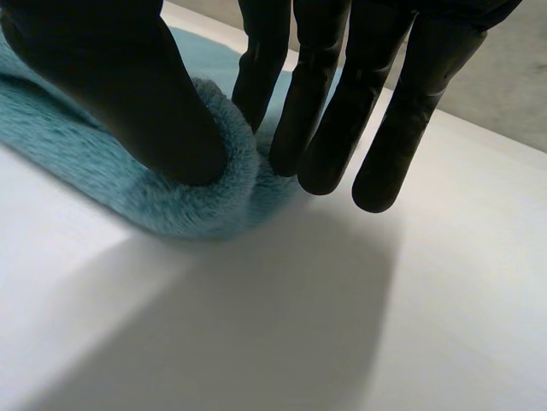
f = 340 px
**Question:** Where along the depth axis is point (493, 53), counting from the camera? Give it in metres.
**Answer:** 0.516 m

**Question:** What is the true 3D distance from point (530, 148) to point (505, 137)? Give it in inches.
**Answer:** 1.5 in

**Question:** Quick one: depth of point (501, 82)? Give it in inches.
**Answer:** 20.7 in

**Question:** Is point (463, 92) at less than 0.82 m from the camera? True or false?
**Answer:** True

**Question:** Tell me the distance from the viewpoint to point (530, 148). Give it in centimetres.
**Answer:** 51.2 cm

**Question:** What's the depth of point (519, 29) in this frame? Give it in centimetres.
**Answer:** 49.3 cm

